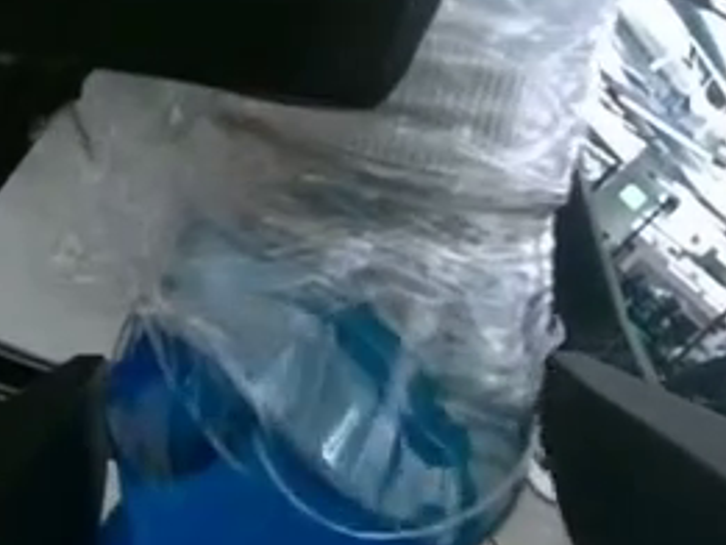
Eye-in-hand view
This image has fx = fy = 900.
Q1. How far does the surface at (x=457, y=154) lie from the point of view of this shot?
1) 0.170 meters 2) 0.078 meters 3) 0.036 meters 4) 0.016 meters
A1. 2

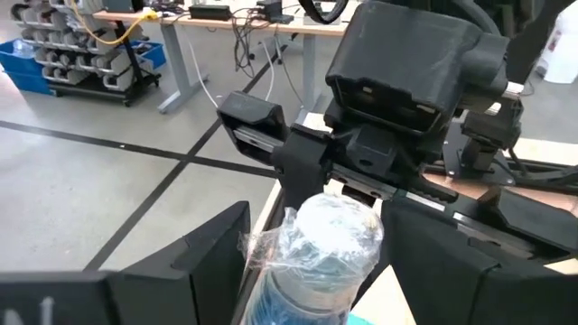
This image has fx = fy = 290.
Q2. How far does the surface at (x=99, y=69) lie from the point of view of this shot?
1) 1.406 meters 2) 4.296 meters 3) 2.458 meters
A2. 3

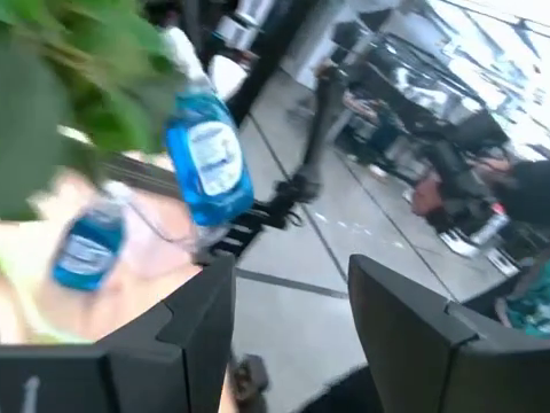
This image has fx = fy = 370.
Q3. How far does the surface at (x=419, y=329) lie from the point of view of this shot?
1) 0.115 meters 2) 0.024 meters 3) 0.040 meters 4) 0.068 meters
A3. 4

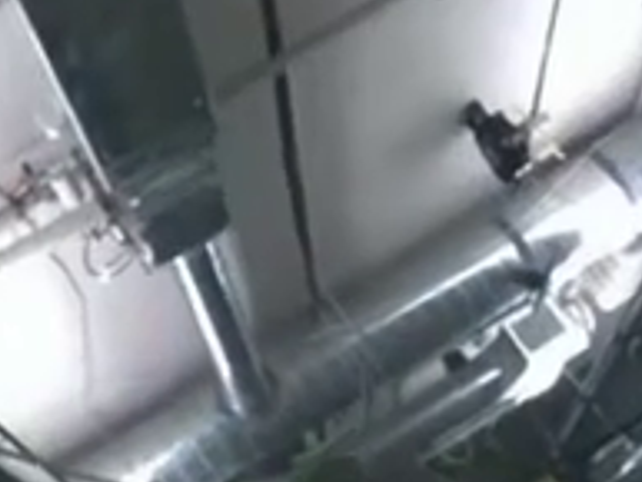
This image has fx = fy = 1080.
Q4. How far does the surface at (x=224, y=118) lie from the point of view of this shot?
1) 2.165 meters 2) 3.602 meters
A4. 2

